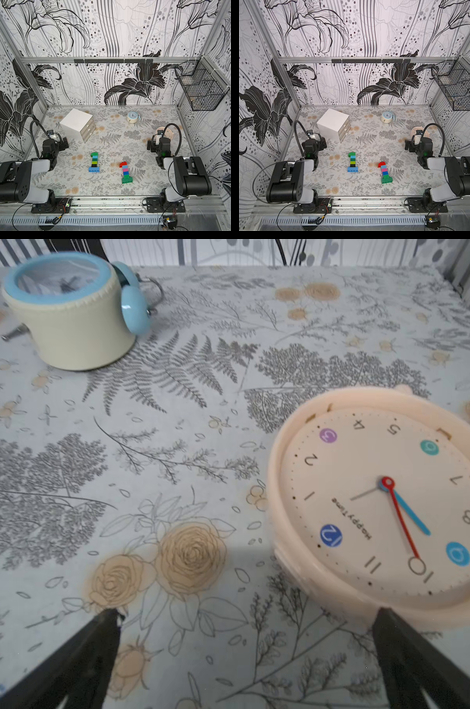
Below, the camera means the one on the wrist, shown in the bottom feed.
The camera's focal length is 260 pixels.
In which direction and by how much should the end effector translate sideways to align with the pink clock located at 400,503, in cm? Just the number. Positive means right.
+7.6
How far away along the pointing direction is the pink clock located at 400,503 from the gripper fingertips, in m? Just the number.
0.050
